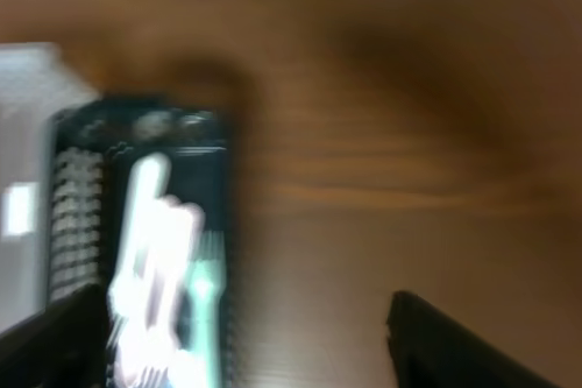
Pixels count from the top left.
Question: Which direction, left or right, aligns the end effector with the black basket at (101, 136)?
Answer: Left.

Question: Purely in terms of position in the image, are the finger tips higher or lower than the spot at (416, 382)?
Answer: Higher.

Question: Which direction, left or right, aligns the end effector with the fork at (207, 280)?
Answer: Left.

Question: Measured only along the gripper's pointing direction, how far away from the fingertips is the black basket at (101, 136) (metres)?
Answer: 0.210 m.

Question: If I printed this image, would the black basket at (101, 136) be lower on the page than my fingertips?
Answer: No.

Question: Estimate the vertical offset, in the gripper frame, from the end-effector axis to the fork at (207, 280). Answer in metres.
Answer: Down 0.140 m.

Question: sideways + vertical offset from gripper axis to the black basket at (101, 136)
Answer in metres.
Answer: Left 0.115 m, down 0.023 m.

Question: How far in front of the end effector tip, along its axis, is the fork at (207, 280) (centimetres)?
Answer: 18.2 cm.

